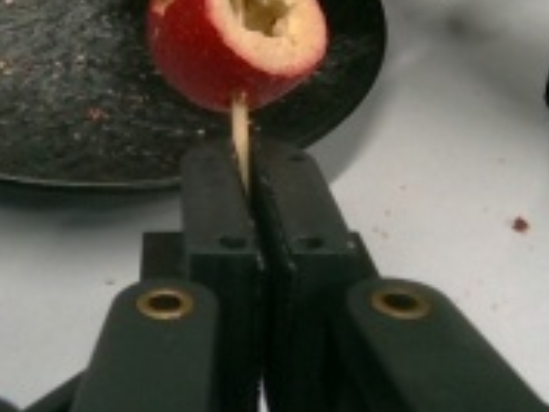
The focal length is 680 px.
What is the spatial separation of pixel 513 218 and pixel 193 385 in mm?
187

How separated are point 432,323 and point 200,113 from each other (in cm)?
15.5

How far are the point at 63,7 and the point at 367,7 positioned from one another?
11.4cm

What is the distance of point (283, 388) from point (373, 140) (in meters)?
0.17

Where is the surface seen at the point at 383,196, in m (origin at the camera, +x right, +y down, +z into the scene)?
(0.033, -0.003, 0.223)

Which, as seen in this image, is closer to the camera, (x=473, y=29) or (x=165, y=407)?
(x=165, y=407)

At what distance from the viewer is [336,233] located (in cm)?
8.2

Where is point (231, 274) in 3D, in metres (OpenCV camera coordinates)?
(-0.005, 0.008, 0.079)

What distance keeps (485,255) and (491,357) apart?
15.4cm

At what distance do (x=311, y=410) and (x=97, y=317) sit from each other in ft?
0.34

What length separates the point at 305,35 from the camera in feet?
0.33

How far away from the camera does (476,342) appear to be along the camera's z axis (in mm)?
68

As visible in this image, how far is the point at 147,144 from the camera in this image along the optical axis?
7.69 inches

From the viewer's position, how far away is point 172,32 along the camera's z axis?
0.320 feet

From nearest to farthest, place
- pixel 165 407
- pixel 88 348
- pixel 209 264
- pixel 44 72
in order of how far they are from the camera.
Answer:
1. pixel 165 407
2. pixel 209 264
3. pixel 88 348
4. pixel 44 72

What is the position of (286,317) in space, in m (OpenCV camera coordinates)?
(0.001, 0.013, 0.079)

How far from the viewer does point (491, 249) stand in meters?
0.22

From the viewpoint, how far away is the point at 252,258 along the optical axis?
7.9 centimetres

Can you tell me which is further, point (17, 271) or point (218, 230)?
point (17, 271)

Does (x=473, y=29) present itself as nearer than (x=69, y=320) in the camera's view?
No

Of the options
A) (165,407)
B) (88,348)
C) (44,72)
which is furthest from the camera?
(44,72)

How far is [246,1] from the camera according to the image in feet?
0.32

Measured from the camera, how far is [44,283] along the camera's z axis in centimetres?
17.6
